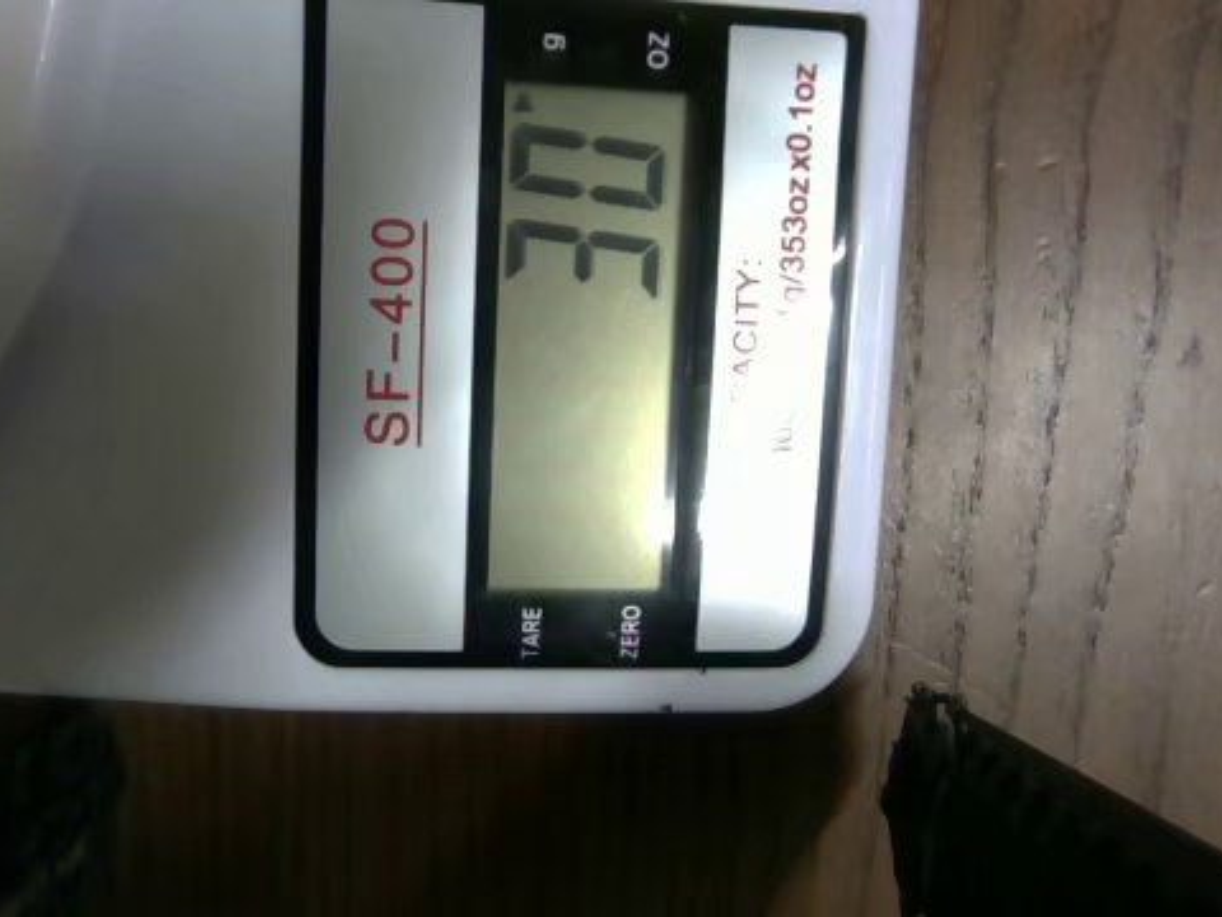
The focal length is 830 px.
What width must the gripper clear to close on the display, in mm?
=> 18
longest dimension the display
Answer in mm.
=> 52
I want to know how far the display is from the camera. Answer in mm.
=> 88
